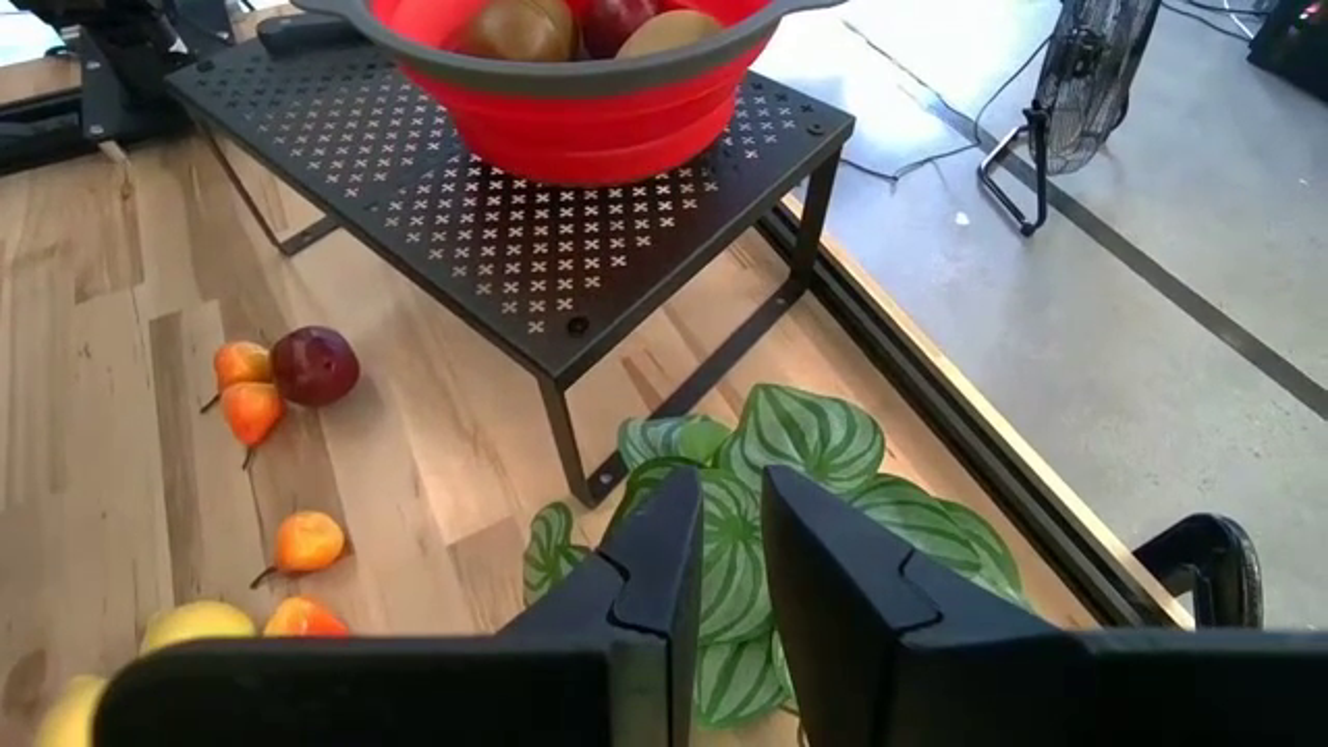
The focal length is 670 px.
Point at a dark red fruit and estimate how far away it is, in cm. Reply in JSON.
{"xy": [316, 364], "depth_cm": 38.2}
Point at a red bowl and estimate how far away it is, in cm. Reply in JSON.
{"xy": [592, 123], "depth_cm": 25.7}
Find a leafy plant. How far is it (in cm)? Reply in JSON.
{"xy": [804, 432], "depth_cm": 23.9}
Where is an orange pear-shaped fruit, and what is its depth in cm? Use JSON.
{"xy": [301, 619], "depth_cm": 30.8}
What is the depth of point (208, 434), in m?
0.40
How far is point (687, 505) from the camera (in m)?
0.09
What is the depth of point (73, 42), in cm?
62.6
